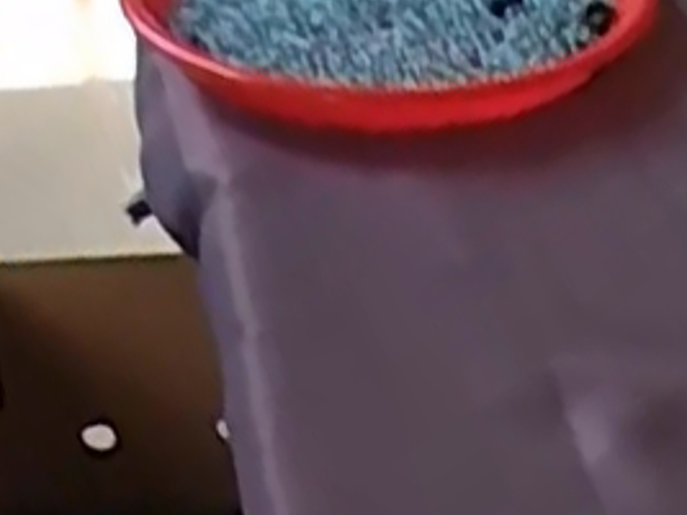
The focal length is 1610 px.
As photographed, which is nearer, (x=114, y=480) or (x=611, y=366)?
(x=611, y=366)

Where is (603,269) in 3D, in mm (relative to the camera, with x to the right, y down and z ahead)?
(100, 4, 611)

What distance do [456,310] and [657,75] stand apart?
0.626ft

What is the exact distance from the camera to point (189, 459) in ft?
3.75

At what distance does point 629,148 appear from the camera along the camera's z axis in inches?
27.04

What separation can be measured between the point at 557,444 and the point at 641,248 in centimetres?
12.6

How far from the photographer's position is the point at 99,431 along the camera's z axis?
1.14 m

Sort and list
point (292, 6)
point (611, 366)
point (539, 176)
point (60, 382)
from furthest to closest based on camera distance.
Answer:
1. point (60, 382)
2. point (292, 6)
3. point (539, 176)
4. point (611, 366)

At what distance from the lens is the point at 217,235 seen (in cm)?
65.8

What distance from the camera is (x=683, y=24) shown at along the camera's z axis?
0.74 m

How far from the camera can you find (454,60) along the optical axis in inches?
29.85

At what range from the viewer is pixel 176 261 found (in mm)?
1069

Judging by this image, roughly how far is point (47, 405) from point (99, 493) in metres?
0.07

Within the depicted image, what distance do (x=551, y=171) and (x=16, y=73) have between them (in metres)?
1.72

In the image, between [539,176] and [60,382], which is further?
[60,382]

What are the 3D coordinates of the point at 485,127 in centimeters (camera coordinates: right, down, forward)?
(6.0, -5.5, 67.8)

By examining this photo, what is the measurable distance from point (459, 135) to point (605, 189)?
0.07 metres

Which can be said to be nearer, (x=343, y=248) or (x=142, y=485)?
(x=343, y=248)

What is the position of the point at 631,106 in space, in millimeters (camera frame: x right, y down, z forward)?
(127, -67, 703)

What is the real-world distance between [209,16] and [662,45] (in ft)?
0.73

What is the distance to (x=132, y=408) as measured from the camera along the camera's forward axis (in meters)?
1.13

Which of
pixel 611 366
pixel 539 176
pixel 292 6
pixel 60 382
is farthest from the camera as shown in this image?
pixel 60 382

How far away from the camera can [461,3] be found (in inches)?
31.12
